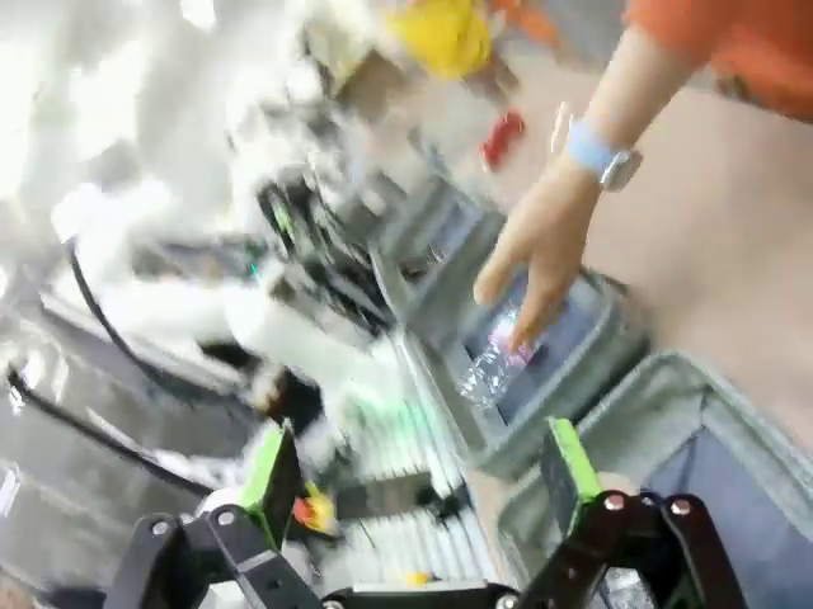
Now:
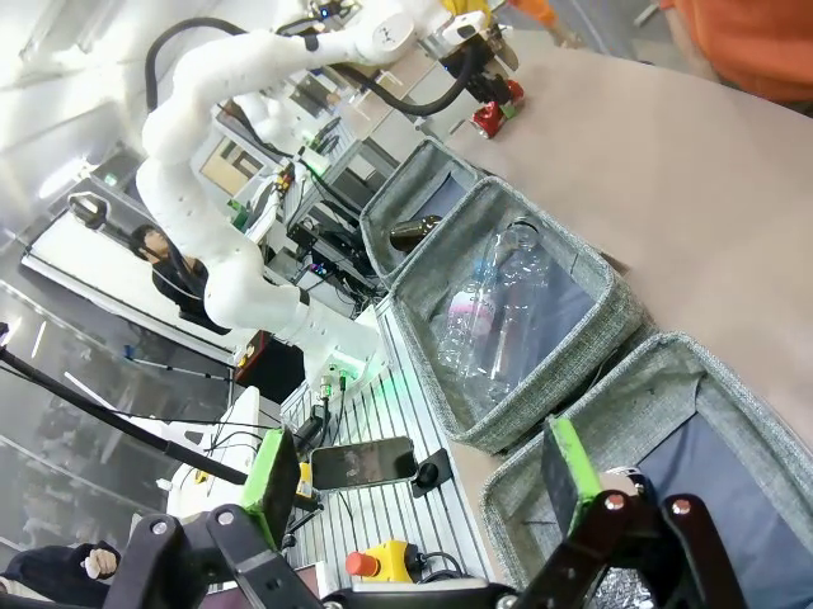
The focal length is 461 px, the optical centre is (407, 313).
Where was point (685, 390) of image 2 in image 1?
[690, 405]
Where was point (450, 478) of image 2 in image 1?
[471, 511]
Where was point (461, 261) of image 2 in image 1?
[469, 292]
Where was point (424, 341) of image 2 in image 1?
[436, 370]
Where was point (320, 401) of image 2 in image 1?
[342, 438]
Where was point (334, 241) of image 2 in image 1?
[351, 276]
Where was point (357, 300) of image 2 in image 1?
[374, 333]
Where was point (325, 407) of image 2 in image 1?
[347, 445]
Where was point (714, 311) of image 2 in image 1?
[717, 324]
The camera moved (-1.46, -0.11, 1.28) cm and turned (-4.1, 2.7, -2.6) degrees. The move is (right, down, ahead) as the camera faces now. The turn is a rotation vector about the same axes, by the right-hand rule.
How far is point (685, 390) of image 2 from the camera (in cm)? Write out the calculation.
Same point in image 1: (690, 405)
Lens distortion: too large to triangulate
Estimated depth ~ 33.8 cm
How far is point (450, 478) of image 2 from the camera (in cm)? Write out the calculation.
Same point in image 1: (471, 511)
Lens distortion: too large to triangulate
Estimated depth ~ 69.3 cm
